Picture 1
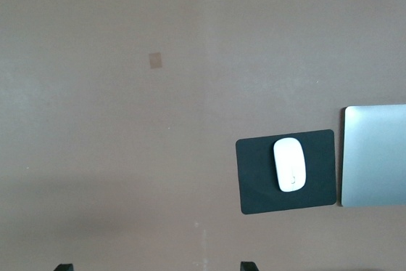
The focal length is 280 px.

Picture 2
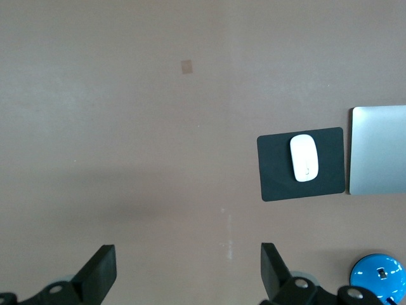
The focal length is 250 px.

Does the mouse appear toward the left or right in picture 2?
Right.
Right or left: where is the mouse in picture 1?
Right.
